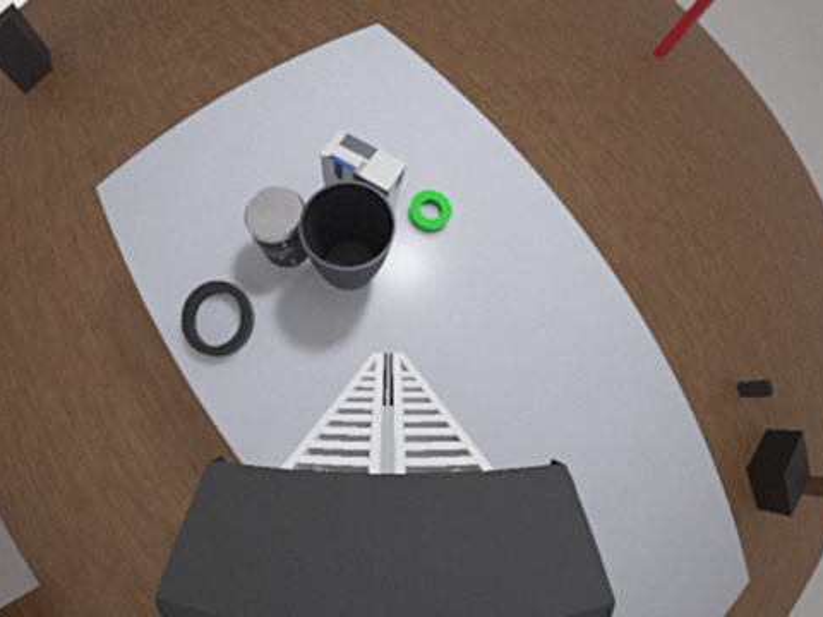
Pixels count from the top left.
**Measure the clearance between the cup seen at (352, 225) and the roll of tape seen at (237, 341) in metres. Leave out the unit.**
0.10

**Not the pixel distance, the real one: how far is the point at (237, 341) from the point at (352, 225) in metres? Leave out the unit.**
0.21

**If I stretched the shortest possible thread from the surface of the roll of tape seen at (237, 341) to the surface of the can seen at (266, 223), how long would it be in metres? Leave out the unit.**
0.06

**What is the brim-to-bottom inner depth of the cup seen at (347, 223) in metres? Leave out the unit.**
0.14

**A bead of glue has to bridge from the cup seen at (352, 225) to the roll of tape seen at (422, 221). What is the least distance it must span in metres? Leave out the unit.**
0.07

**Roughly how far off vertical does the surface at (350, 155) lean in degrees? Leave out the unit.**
90

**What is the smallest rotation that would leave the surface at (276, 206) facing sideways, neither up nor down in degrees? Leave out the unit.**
90

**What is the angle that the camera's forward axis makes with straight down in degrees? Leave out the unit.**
14

